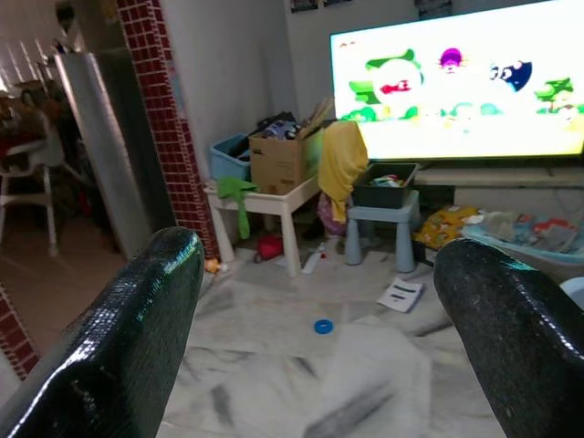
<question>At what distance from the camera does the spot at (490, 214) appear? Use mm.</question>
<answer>1392 millimetres</answer>
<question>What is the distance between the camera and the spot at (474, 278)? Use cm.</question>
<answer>8.4 centimetres</answer>
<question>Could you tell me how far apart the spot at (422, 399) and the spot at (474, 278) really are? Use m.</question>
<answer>1.120 metres</answer>
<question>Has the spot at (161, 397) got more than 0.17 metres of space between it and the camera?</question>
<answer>no</answer>
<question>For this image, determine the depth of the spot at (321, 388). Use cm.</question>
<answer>111.7 centimetres</answer>
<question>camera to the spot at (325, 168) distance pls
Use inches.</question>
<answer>60.3 inches</answer>
